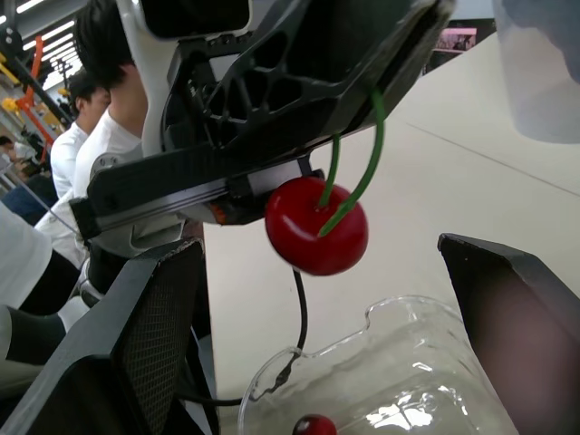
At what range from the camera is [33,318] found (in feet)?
0.910

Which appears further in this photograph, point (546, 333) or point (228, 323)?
point (228, 323)

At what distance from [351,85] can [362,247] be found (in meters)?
0.050

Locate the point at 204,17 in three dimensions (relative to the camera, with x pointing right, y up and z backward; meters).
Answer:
(-0.032, 0.074, -0.130)

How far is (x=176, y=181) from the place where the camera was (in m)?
0.109

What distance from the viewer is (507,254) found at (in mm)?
73

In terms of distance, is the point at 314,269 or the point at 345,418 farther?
the point at 345,418

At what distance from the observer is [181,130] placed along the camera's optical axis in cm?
12.7

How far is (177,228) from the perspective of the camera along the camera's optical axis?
0.269 m

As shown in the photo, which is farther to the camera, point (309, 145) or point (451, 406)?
point (451, 406)

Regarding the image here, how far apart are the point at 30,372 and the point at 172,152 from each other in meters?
0.249

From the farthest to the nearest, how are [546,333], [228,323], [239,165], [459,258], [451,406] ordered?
1. [228,323]
2. [451,406]
3. [239,165]
4. [459,258]
5. [546,333]

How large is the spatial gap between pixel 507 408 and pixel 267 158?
0.273 feet

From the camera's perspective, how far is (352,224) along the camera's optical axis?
0.097m

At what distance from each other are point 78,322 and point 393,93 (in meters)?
0.072

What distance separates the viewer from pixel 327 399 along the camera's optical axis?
0.284 metres

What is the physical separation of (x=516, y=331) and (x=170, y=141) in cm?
11.7

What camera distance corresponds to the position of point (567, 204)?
1.050ft

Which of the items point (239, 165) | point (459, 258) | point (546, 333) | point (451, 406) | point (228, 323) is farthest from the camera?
point (228, 323)

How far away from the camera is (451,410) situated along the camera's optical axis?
23.8cm

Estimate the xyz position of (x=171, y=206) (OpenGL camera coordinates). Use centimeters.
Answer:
(-3.7, 0.4, -11.1)

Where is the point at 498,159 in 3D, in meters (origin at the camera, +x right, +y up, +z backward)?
(0.243, 0.069, -0.409)
